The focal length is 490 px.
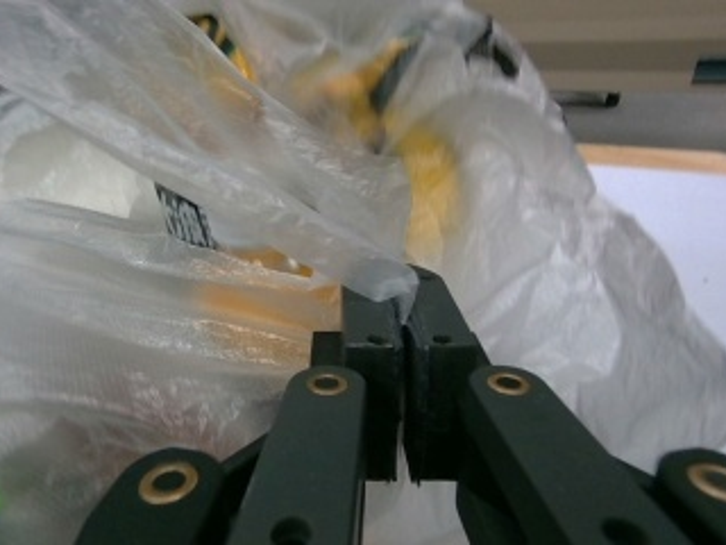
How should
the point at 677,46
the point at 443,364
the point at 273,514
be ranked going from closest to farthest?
the point at 273,514 < the point at 443,364 < the point at 677,46

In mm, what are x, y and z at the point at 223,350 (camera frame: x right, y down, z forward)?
(-53, 29, 184)

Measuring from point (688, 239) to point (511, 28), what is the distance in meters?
1.213

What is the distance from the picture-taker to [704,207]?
1.271 feet

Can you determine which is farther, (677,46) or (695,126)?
(695,126)

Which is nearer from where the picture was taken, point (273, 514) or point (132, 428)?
point (273, 514)

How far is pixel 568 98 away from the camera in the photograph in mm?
2049

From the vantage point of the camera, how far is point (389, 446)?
8.0cm

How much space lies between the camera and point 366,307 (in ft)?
0.311

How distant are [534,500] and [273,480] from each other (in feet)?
0.091

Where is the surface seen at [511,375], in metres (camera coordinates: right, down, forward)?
(0.022, 0.015, 0.073)

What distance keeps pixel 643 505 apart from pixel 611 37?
151.4 centimetres

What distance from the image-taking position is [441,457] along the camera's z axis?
0.262 feet

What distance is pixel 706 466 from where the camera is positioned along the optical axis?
58 millimetres

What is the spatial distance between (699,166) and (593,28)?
3.318ft

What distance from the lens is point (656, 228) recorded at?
374mm

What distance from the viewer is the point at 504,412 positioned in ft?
0.213
